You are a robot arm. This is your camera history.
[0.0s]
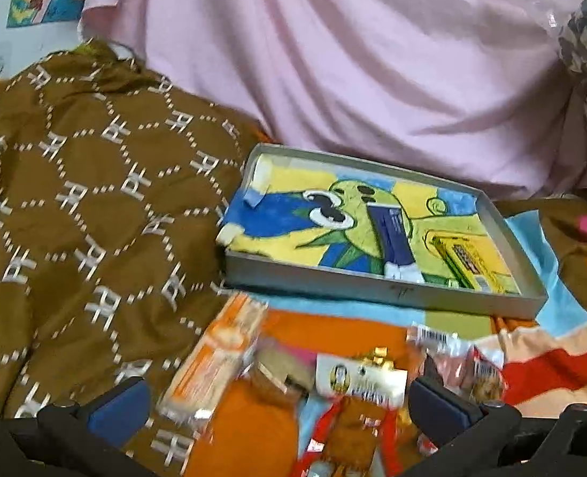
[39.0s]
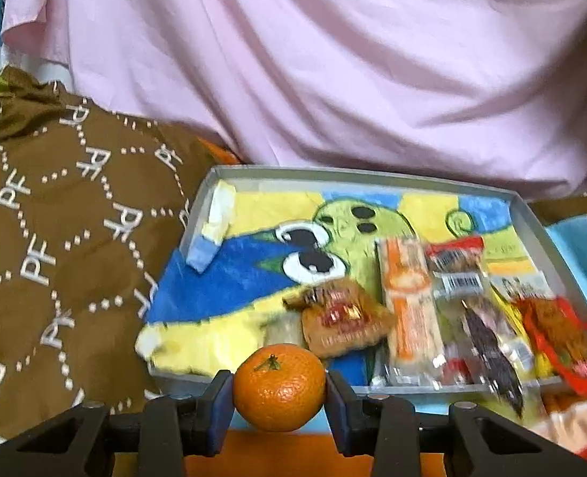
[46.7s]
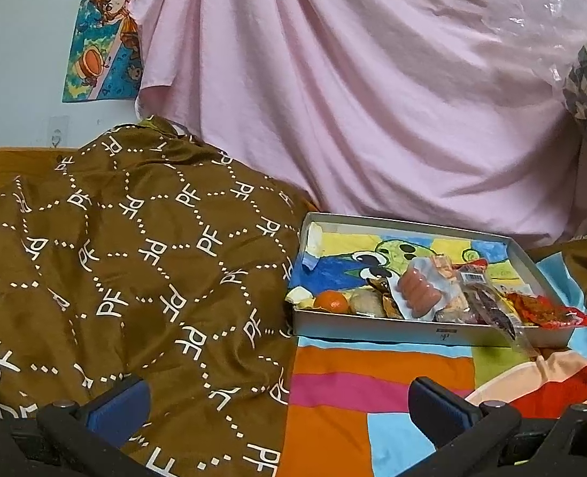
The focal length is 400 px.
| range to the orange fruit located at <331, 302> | 42.7 centimeters |
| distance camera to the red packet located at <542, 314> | 41.5 centimeters |
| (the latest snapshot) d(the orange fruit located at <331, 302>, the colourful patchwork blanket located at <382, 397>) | 12.0 centimeters |
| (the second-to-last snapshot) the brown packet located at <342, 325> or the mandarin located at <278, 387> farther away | The brown packet |
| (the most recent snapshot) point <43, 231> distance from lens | 33.6 centimeters |
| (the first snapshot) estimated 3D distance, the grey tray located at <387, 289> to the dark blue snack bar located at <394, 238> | 10.3 centimeters |
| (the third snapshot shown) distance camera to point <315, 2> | 66.3 centimeters |
